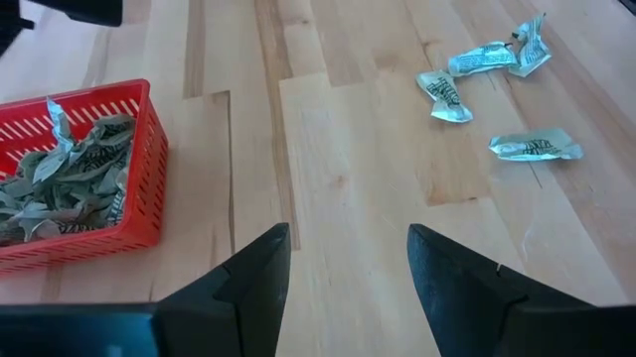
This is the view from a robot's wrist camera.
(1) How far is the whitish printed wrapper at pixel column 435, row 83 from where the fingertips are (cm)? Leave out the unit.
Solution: 19.4
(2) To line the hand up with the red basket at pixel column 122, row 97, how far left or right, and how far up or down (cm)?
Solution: 14.9 left; 3.5 up
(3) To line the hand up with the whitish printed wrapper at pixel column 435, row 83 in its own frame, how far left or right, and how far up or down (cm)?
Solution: 8.1 right; 4.2 up
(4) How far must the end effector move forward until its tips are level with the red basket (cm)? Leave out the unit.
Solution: 13.2
